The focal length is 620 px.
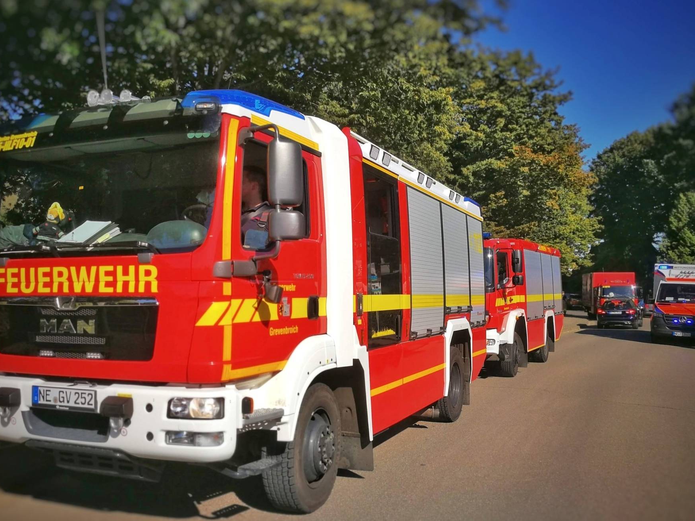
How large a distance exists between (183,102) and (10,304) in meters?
1.78

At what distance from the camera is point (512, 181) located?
13.8 m

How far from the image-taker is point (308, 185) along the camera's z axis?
468cm

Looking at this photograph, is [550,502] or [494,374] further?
[494,374]

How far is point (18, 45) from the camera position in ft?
9.20

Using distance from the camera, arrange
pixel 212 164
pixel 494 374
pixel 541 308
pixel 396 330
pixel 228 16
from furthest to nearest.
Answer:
pixel 541 308, pixel 494 374, pixel 396 330, pixel 212 164, pixel 228 16

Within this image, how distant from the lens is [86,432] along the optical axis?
384 cm

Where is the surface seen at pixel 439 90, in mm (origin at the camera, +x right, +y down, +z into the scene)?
(889, -1635, 5964)

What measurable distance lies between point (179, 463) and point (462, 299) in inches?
175

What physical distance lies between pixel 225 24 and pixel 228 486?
3669 millimetres

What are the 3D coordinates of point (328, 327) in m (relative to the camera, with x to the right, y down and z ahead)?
(-0.15, 0.51, 4.76)

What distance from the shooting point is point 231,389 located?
144 inches

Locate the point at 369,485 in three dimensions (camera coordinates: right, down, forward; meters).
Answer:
(0.19, 1.92, 5.27)

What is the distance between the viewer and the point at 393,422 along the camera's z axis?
575 centimetres

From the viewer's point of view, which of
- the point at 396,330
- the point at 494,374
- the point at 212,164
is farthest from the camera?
the point at 494,374

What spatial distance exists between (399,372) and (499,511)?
1633 millimetres

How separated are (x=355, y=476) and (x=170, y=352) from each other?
259cm

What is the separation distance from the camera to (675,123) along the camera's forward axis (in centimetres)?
353

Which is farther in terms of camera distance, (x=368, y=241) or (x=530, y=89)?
(x=368, y=241)

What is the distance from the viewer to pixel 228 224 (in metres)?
3.82

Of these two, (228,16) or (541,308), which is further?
(541,308)

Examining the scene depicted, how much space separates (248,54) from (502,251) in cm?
997

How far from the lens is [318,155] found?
191 inches
